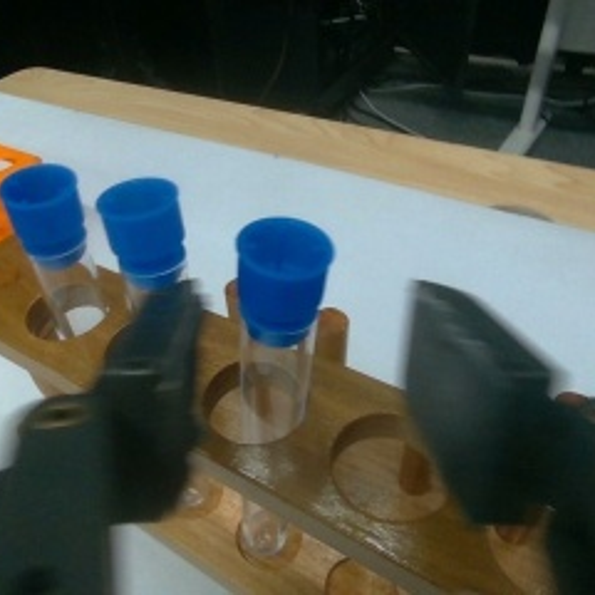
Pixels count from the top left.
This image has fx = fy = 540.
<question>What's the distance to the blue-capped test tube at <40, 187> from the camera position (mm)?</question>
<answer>117 mm</answer>
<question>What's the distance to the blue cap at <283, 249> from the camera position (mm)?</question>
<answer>90 mm</answer>
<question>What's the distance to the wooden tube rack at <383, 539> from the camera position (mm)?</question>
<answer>92 mm</answer>
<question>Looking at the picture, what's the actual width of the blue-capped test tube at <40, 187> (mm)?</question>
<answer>13 mm</answer>
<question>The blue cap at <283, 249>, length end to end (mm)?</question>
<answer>22 mm</answer>
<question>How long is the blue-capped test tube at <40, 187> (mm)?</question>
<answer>41 mm</answer>
